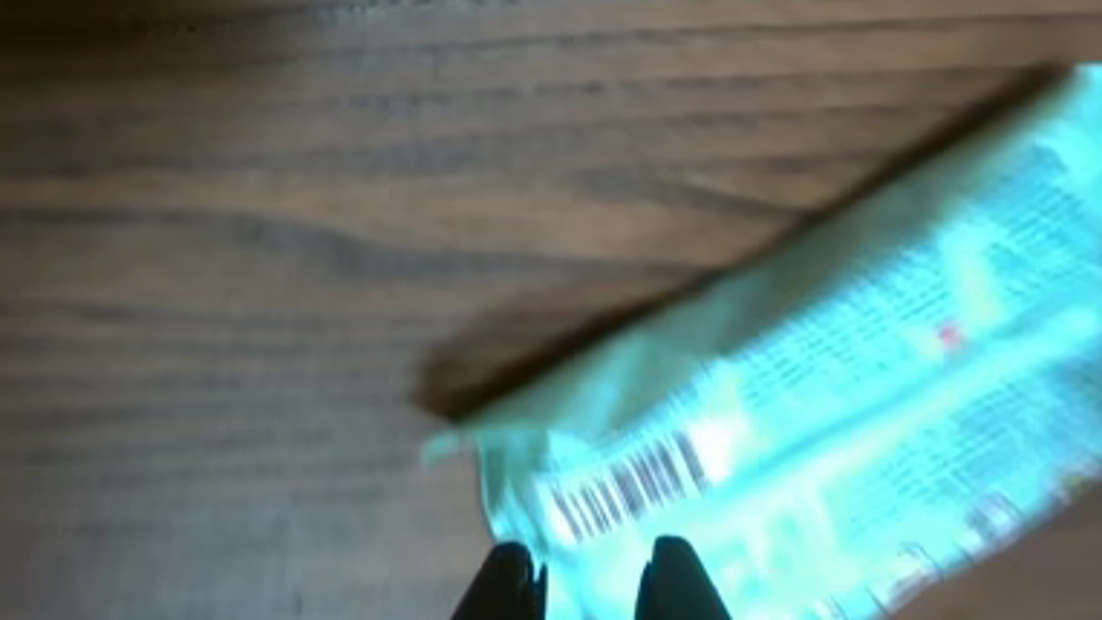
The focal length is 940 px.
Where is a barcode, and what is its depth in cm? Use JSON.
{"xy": [653, 477], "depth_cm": 14.6}
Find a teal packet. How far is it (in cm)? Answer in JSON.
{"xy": [852, 413], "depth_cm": 15.3}
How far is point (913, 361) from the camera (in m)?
0.15
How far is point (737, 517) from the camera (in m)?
0.15
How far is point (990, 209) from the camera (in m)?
0.15
